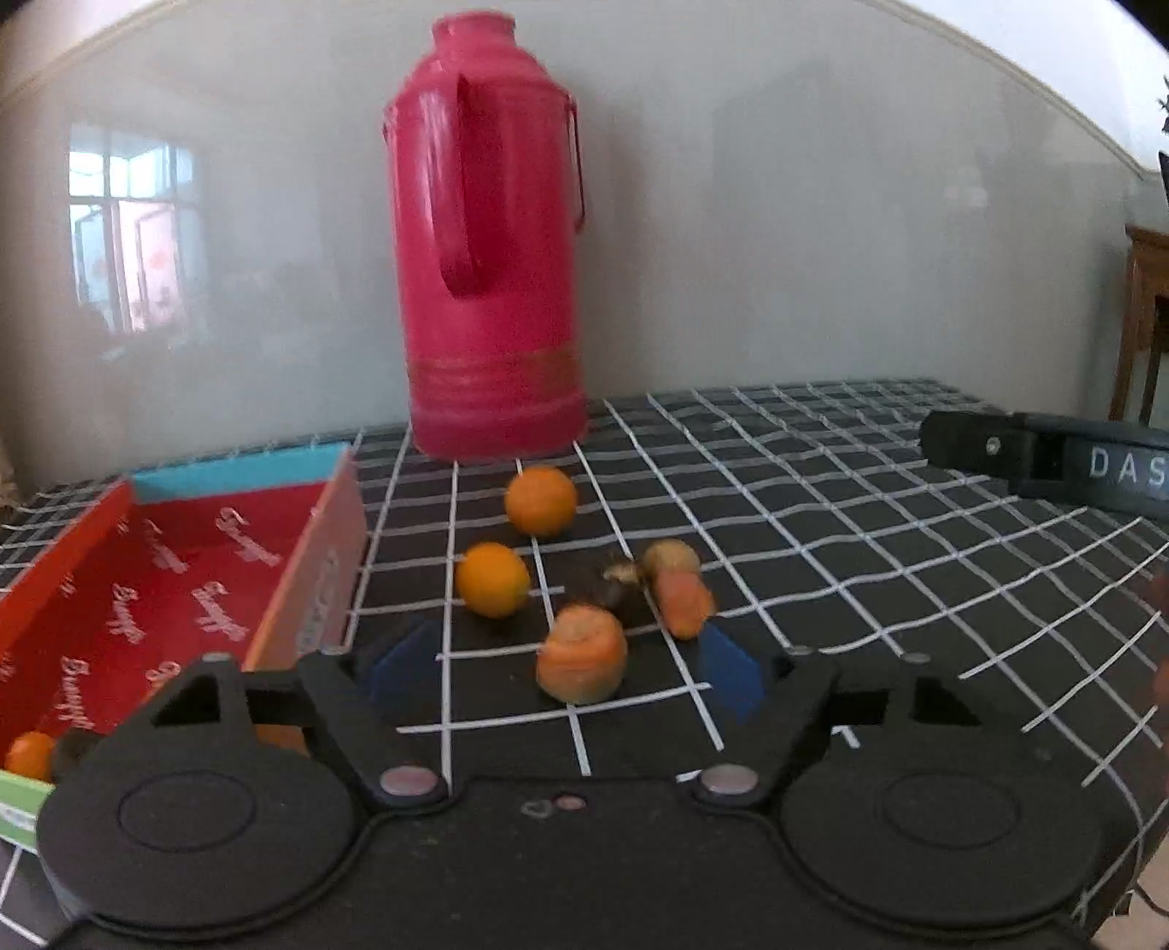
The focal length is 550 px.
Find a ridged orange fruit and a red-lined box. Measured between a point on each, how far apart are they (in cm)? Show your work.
Ridged orange fruit: pixel (582, 652), depth ≈ 18.6 cm
Red-lined box: pixel (147, 584), depth ≈ 25.4 cm
Gap across the image ≈ 26.2 cm
Depth gap = 25.4 - 18.6 = 6.8 cm
Distance = √(gap across the image² + depth gap²) = √(26.2² + 6.8²) = 27.1 cm
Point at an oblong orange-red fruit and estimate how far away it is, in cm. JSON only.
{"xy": [679, 596], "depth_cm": 21.8}
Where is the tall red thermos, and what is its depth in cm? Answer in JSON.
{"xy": [489, 291], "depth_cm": 35.5}
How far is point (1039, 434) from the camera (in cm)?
9.4
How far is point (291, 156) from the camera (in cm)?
39.8
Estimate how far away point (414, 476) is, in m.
0.388
